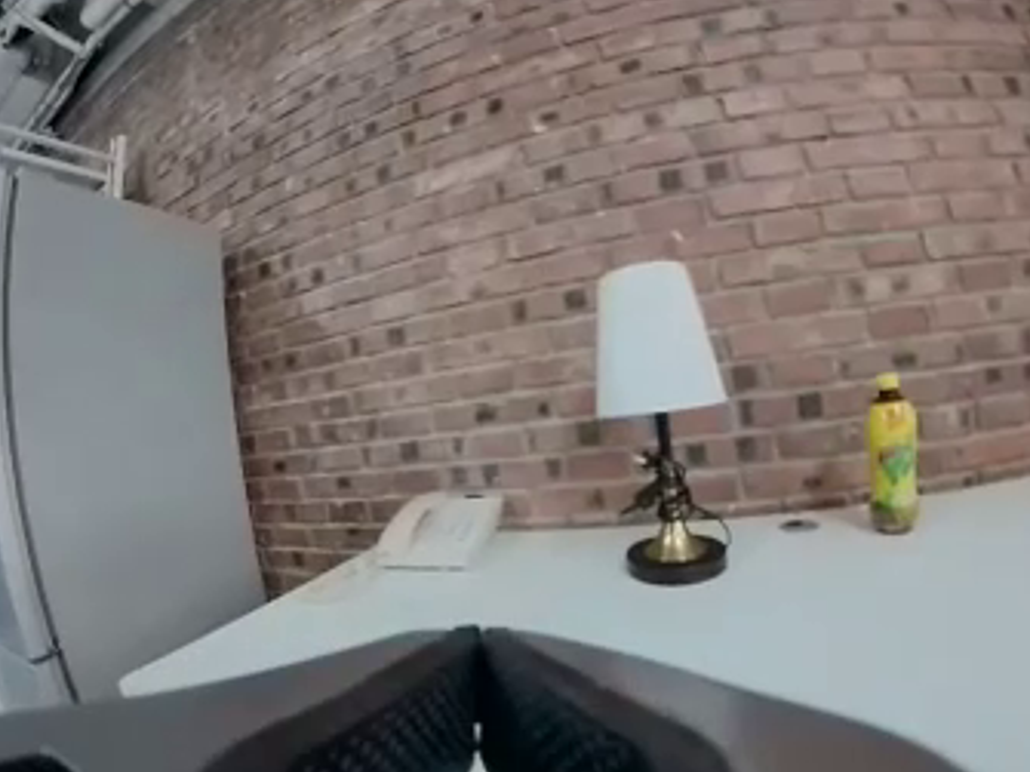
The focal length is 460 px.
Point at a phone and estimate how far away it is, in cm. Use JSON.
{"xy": [438, 530], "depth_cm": 75.6}
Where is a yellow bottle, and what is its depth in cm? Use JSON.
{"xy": [890, 422], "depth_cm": 48.4}
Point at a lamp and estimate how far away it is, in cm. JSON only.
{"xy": [656, 361], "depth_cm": 50.2}
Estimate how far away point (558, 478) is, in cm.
81.9
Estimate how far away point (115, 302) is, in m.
0.731
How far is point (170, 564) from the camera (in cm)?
77.8
